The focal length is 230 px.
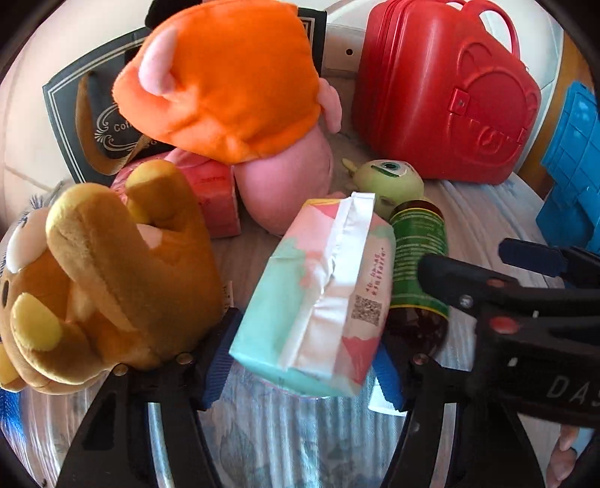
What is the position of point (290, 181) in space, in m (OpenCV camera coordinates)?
(-0.005, -0.042, 0.130)

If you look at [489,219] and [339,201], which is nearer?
[339,201]

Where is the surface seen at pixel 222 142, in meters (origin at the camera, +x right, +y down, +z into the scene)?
(-0.037, -0.054, 0.099)

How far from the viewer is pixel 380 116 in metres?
0.20

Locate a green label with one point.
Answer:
(418, 270)

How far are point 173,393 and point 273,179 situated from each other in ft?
0.38

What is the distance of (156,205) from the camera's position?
3.63 inches

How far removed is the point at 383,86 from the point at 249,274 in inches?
8.61

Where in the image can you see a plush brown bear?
(101,285)

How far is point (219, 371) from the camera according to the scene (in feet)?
0.25

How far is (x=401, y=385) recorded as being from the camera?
61 millimetres

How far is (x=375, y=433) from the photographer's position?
9.9 centimetres

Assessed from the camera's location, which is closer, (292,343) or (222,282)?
(292,343)

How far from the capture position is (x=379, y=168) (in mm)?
168

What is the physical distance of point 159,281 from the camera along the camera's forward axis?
7.0cm

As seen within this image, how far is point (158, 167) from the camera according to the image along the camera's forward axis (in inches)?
3.58

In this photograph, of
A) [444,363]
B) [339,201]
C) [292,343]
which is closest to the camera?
[292,343]

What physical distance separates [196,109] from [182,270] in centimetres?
7.1

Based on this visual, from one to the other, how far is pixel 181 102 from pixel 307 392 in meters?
0.12
